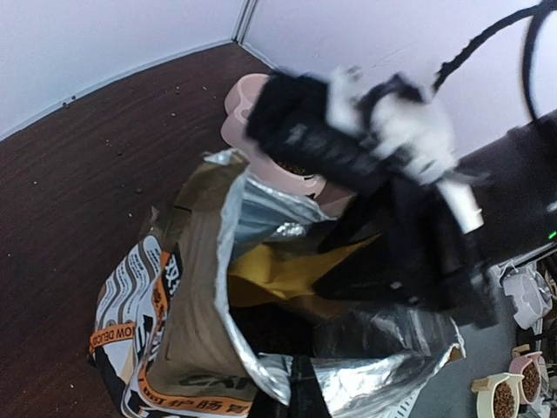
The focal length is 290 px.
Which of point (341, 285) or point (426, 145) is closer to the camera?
point (426, 145)

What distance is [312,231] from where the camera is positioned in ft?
0.600

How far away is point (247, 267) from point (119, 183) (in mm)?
321

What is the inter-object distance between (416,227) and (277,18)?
76.8 centimetres

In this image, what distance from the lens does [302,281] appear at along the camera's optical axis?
0.190m

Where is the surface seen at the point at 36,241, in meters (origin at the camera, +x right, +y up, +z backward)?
(-0.351, -0.034, -0.310)

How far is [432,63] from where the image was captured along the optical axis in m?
0.525

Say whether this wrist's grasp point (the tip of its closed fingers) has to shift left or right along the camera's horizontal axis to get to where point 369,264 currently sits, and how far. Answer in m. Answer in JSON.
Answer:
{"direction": "right", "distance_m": 0.036}

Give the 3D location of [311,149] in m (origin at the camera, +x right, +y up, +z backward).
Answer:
(0.008, 0.022, -0.091)

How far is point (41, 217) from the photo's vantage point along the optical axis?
0.326 metres

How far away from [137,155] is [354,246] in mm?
409

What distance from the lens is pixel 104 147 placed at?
1.377ft

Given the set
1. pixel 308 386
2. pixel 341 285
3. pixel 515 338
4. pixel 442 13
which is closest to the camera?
pixel 308 386

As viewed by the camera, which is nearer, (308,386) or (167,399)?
(308,386)

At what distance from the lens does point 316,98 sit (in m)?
0.087

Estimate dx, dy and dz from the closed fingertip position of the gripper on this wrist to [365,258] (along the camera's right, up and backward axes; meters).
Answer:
(0.035, 0.035, -0.037)

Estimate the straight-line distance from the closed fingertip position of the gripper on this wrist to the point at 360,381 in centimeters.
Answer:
4.1

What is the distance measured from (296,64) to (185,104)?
1.138 feet

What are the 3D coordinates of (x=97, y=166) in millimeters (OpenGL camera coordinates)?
(-302, 82, -400)

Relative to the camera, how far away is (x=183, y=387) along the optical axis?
10.3 centimetres

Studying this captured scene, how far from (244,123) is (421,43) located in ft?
1.392

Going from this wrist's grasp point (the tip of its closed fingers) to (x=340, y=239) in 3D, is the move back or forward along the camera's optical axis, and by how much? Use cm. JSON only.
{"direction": "forward", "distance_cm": 8.0}

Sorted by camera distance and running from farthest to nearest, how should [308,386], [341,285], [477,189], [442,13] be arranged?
[442,13]
[341,285]
[477,189]
[308,386]

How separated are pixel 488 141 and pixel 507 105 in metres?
0.098

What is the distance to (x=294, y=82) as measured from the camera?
0.294 feet

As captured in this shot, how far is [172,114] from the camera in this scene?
0.506 metres

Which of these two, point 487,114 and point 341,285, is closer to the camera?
point 341,285
